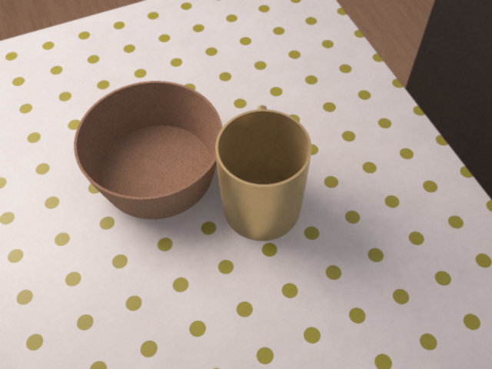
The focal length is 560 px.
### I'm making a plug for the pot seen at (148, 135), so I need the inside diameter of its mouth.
14.3 cm

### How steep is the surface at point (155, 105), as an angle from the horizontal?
78 deg

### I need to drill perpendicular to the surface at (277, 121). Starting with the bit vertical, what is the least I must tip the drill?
90 deg

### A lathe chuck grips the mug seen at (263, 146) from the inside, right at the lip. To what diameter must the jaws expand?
8.1 cm

